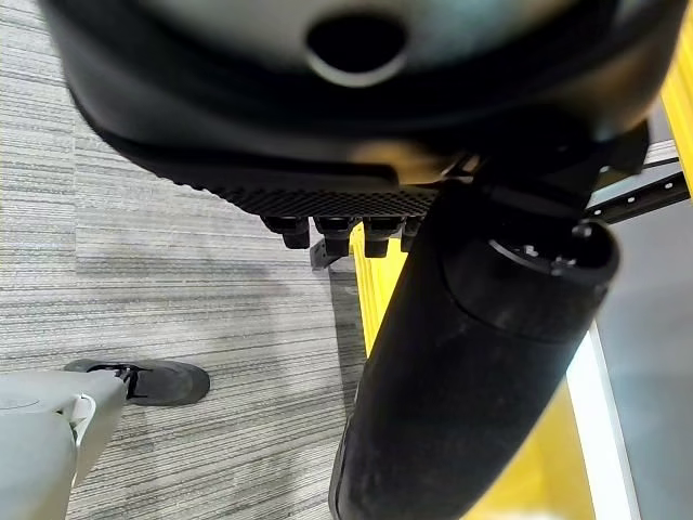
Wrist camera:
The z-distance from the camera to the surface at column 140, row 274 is 516 mm.
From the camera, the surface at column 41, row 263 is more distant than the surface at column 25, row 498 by 299 mm.
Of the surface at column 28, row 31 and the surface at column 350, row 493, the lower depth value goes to the surface at column 350, row 493.
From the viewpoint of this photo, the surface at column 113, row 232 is 508 mm away.
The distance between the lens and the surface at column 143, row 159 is 61 mm.
